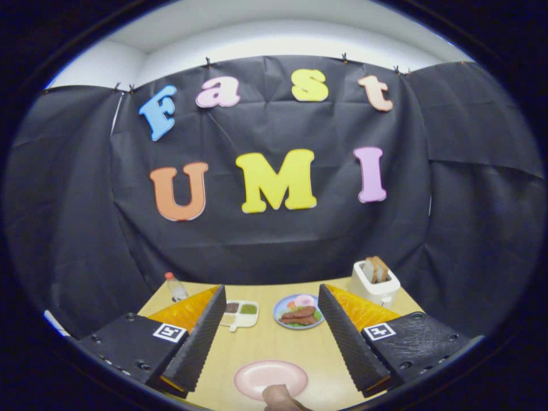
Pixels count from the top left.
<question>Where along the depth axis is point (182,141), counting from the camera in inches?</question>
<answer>30.5 inches</answer>
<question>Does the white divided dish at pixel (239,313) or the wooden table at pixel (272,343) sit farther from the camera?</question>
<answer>The white divided dish</answer>
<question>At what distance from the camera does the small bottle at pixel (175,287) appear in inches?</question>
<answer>20.8 inches</answer>
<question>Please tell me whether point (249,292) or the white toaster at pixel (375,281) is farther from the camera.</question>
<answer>Point (249,292)</answer>
